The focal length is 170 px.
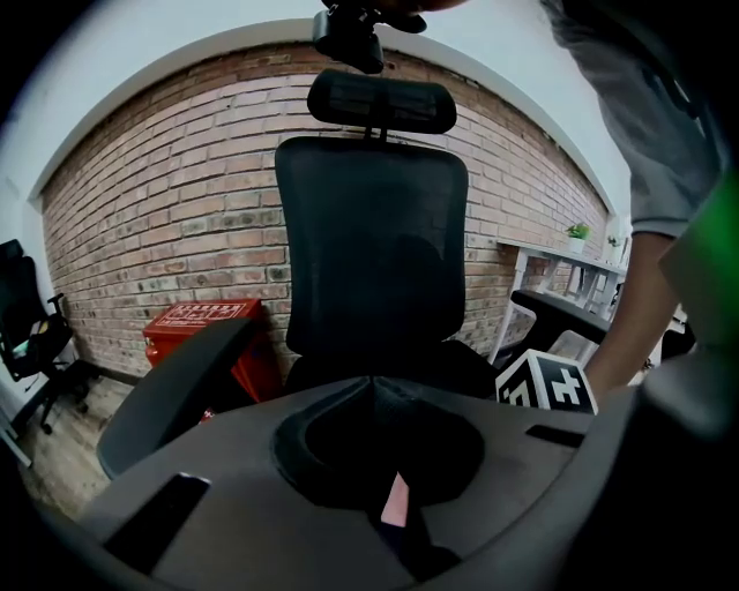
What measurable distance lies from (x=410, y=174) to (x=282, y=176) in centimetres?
32.4

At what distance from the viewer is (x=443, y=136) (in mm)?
485

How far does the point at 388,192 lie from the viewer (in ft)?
1.31

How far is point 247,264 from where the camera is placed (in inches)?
19.45

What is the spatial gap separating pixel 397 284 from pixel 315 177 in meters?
0.33

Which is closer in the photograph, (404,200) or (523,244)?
(404,200)

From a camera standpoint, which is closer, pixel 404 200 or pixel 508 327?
pixel 404 200

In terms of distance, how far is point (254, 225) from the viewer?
46.2cm

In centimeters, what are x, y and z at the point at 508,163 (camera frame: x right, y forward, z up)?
(63.9, 56.8, 60.4)

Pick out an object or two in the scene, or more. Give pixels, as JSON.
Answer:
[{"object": "cloth", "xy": [395, 502]}]

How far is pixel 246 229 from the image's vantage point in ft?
1.50

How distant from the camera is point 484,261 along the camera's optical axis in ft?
2.31

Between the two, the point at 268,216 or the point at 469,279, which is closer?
the point at 268,216

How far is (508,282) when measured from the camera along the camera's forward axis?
0.79 meters

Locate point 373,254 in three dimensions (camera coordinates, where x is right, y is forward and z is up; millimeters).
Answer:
(7, 406, 92)

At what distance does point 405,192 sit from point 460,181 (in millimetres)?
184

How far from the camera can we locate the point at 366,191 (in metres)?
0.39

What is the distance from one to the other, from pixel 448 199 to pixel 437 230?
10.4 centimetres
